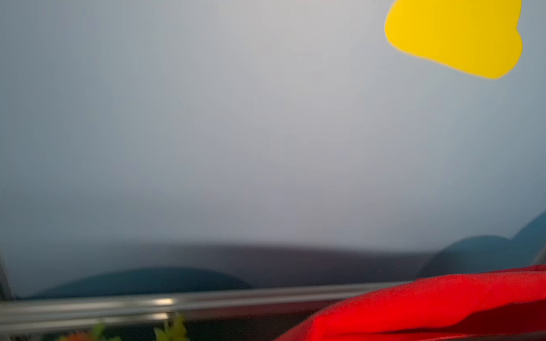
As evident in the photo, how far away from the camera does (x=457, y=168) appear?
19.50 inches

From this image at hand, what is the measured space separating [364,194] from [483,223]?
34.8 centimetres

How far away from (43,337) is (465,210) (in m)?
0.771

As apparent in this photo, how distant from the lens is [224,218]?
429 millimetres

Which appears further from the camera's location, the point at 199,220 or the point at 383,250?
the point at 383,250

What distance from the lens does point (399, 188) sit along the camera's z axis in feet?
1.591

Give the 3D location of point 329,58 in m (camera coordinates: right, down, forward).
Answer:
(0.072, -0.130, 0.357)

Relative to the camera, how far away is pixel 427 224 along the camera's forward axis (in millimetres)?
549

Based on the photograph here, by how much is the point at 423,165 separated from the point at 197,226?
15.55 inches

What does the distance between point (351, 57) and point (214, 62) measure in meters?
0.172

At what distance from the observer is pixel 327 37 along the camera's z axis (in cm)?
34.6

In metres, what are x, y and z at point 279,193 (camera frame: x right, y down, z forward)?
(0.011, 0.036, 0.432)

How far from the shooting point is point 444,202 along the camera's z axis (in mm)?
530

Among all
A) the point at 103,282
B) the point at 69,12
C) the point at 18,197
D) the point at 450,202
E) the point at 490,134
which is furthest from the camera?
the point at 450,202

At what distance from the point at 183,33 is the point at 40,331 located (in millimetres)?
406

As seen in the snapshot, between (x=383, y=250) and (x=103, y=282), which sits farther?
(x=383, y=250)

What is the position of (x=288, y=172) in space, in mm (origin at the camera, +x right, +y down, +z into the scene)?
(24, 6, 418)

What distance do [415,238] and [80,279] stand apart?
0.608 meters

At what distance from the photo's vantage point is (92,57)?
12.16 inches

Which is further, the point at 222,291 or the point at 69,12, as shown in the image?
the point at 222,291

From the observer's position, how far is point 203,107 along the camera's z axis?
0.352 m

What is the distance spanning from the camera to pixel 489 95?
43.8 cm

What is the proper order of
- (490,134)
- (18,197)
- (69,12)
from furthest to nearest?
(490,134) > (18,197) > (69,12)
